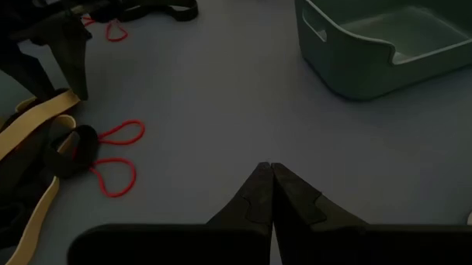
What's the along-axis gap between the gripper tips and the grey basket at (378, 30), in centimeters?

23.9

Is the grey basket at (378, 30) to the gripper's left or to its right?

right

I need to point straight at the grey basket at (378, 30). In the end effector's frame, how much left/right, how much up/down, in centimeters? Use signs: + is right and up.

[14.9, 6.2]

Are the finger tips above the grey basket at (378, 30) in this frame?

no

